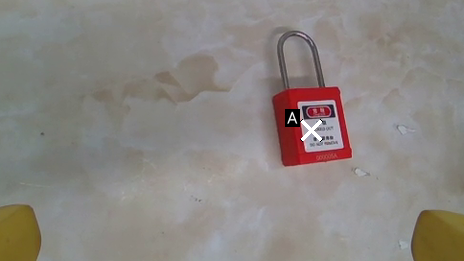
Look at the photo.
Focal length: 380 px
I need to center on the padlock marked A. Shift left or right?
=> right
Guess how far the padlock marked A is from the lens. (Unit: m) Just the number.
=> 0.224
